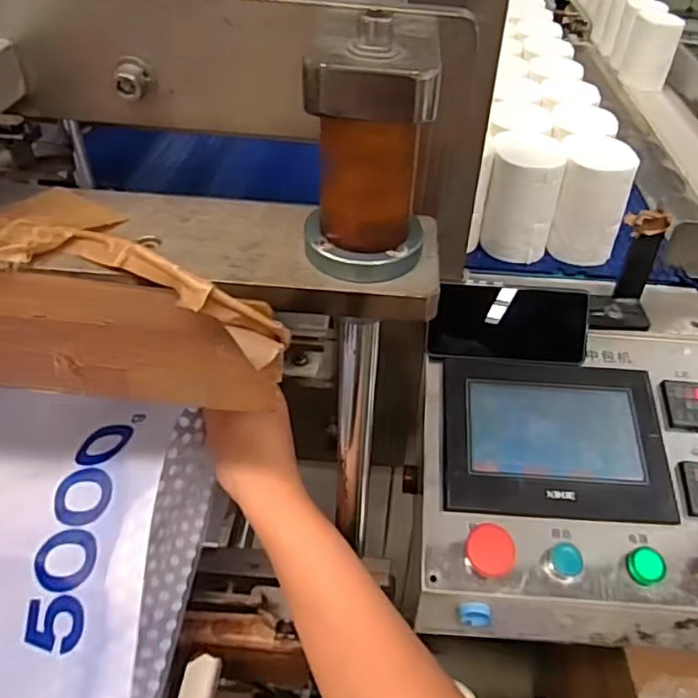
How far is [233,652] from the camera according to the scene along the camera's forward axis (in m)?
0.50

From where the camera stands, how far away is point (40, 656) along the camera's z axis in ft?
1.27

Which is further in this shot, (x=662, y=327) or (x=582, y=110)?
(x=582, y=110)

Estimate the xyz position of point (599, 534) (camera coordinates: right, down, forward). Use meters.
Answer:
(0.219, 0.158, 0.545)

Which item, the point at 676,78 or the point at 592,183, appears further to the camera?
the point at 676,78

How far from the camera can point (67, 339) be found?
0.944 ft

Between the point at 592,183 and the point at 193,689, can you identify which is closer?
the point at 193,689

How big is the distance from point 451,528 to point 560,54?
786 mm

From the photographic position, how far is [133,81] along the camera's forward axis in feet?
0.91

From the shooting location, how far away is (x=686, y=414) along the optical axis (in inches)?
23.47

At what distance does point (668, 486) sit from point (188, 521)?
1.367 ft

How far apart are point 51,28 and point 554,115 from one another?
0.63m

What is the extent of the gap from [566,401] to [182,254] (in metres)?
0.44

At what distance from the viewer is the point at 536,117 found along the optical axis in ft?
2.42

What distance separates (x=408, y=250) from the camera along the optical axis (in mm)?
261

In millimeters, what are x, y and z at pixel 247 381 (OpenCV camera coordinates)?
(-46, 14, 293)

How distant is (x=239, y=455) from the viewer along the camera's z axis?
41.4 cm

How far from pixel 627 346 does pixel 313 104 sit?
52.3cm

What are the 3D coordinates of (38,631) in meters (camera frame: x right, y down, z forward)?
(-0.175, 0.158, 0.389)

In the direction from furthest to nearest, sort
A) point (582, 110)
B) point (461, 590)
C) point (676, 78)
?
point (676, 78) → point (582, 110) → point (461, 590)

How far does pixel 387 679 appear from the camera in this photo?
368 mm

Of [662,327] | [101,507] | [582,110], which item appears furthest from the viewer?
[582,110]

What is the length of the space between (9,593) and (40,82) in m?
0.30
